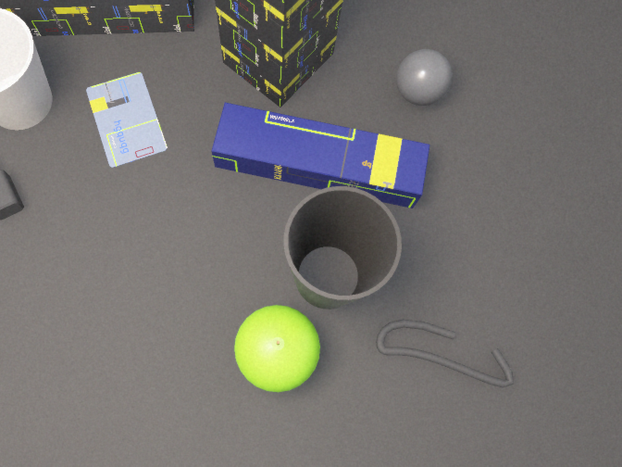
How far away from the viewer does the box near [319, 154] sit, in cm? Roughly is fine. Tell me briefly.
=> Maybe 51cm.
Kindly provide the distance between the box near [319, 154] and the cup near [341, 246]. I need it in cm. Roughly is fine. Answer in a sentence.
=> It comes to 8cm.
Need depth of the cup near [341, 246] from the camera. I need it in cm. Roughly is fine. Tell me briefly.
=> Close to 51cm.
